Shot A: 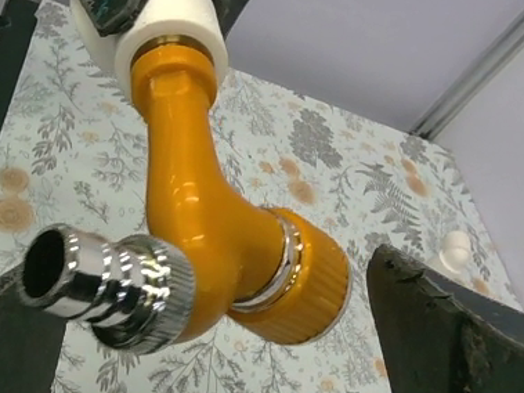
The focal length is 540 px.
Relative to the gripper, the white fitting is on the left.
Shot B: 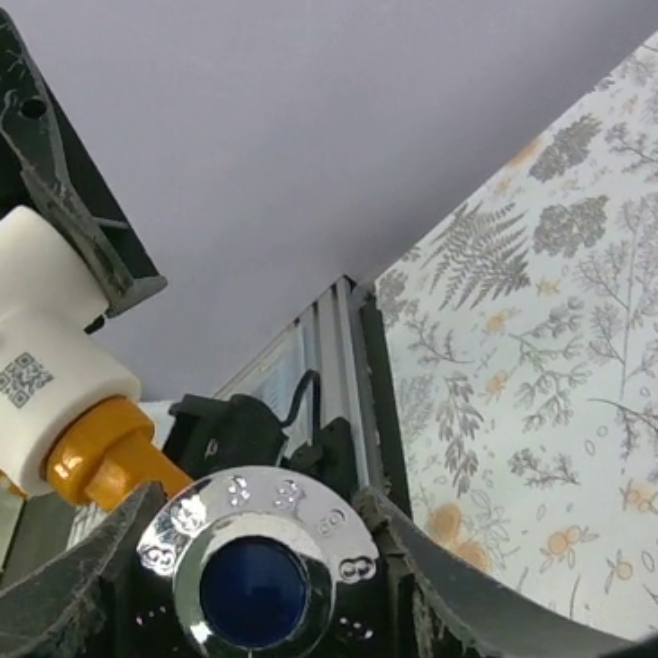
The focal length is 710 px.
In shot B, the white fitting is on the left.
